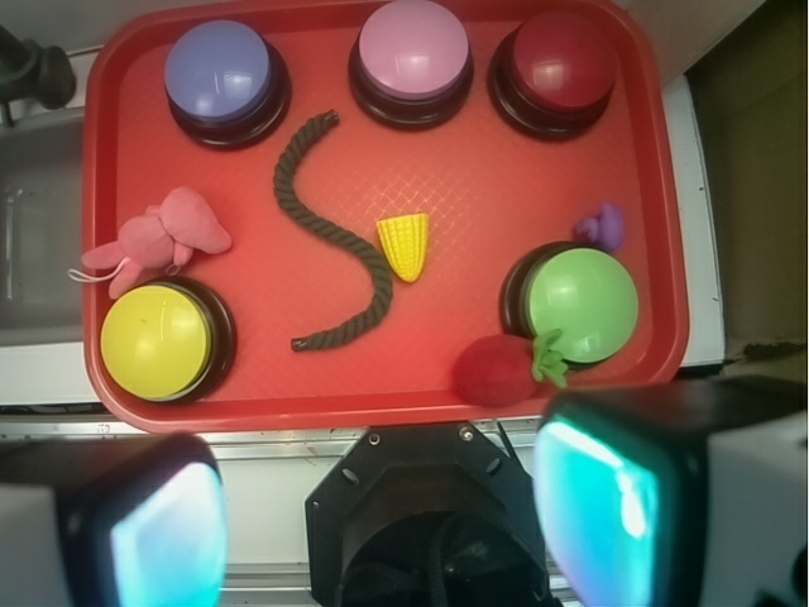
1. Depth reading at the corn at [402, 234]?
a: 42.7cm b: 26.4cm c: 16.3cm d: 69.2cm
b
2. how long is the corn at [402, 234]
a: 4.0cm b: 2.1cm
a
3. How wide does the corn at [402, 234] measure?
2.8cm
